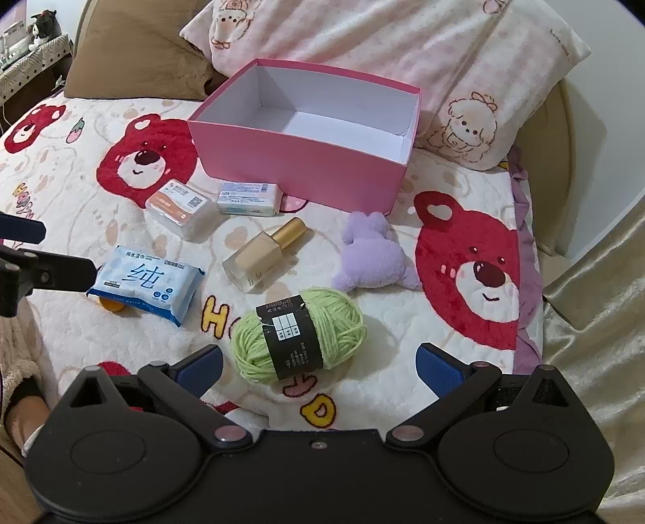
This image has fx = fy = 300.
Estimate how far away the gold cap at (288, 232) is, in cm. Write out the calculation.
Real size: about 3.9 cm
Opposite edges: (277, 242), (303, 221)
Size in pixels = sqrt((303 - 277)^2 + (242 - 221)^2) = 33 px
Depth = focal length * real size / size in pixels = 300 * 3.9 / 33 = 35.5 cm
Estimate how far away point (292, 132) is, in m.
0.425
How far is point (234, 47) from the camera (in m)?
0.383
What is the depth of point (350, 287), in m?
0.314
